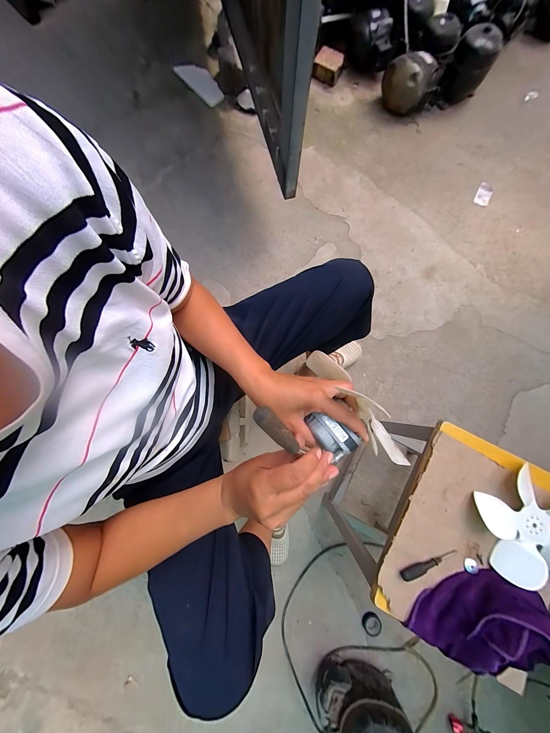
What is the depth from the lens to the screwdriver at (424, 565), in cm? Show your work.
Opposite edges: (400, 577), (455, 551)
Actual size across the view ≈ 10.1 cm
Apparent size = √((455 − 400)² + (577 − 551)²) = 61 px
Focal length ≈ 240 px
Depth = focal length × actual size / apparent size = 240 × 10.1 / 61 = 39.7 cm
